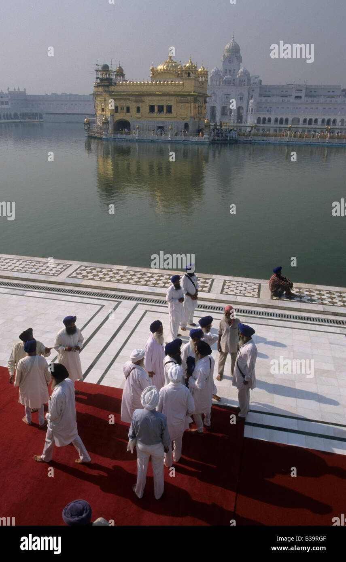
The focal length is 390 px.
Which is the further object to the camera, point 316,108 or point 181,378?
point 316,108

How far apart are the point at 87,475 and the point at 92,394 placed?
4.07ft

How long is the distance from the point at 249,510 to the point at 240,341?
173cm

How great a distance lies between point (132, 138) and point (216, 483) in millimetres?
42540

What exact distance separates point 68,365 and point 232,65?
71.7m

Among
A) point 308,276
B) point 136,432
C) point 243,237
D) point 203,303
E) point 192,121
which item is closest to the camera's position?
point 136,432

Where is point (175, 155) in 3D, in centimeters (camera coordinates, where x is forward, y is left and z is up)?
(3067, -22, 981)

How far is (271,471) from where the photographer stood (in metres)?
3.76

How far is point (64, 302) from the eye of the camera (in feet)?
23.7

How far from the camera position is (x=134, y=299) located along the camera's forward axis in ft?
24.3

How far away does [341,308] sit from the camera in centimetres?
715

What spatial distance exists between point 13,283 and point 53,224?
17.9 feet

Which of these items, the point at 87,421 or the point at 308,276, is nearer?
the point at 87,421

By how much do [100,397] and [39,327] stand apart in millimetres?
2046

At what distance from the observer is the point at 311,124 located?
5853cm

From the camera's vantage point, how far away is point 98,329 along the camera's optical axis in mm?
6293

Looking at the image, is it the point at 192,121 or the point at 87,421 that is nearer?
the point at 87,421

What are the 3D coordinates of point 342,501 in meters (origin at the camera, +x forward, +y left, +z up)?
(3.45, -1.49, -1.94)

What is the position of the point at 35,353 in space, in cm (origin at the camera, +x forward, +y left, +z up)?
(408, 144, -76)

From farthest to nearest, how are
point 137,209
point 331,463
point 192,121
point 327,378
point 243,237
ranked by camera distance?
point 192,121 → point 137,209 → point 243,237 → point 327,378 → point 331,463

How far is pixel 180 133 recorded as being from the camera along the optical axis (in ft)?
139

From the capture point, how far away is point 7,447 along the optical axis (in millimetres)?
3969

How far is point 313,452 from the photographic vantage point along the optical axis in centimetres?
402
